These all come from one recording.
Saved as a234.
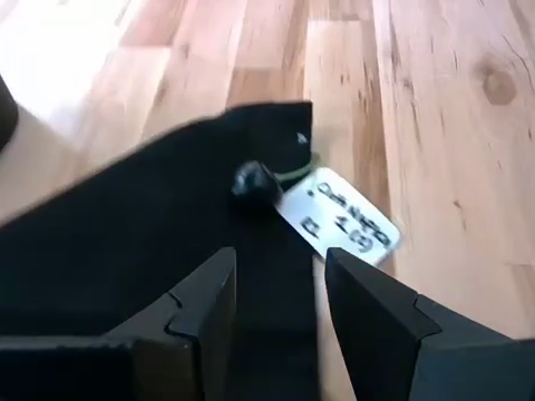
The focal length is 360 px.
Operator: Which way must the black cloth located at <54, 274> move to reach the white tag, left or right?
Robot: right
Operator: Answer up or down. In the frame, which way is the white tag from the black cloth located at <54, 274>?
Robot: up
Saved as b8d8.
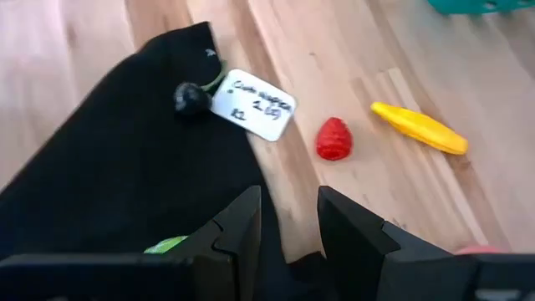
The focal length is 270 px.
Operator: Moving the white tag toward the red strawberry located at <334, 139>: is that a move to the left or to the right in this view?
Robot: right
